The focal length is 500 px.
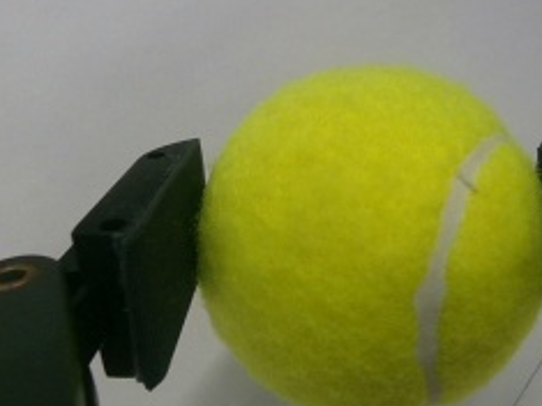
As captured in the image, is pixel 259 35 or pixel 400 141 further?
pixel 259 35

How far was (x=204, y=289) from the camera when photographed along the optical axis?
0.104 meters

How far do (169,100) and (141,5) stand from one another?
0.048 metres

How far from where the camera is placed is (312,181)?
0.083 m

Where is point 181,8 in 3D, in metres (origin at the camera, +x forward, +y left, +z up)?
(0.209, 0.035, 0.078)

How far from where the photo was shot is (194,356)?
15.1 cm

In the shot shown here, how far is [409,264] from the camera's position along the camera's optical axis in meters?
0.078

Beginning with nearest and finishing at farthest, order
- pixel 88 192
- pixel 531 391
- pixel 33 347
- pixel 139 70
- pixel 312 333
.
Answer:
pixel 33 347 < pixel 312 333 < pixel 531 391 < pixel 88 192 < pixel 139 70

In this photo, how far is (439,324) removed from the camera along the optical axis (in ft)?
0.262

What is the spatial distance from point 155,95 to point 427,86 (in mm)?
124

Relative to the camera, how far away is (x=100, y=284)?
0.080 m

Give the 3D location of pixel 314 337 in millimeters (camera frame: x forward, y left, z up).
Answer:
(85, -8, -23)

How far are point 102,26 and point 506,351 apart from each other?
18.7 centimetres

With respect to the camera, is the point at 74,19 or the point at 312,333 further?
the point at 74,19

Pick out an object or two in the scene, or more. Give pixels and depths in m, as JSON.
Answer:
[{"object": "held tennis ball", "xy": [377, 245], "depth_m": 0.078}]

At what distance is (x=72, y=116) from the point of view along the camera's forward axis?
18.8 cm

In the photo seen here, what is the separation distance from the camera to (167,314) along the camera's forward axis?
0.302ft

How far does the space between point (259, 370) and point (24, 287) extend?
44mm
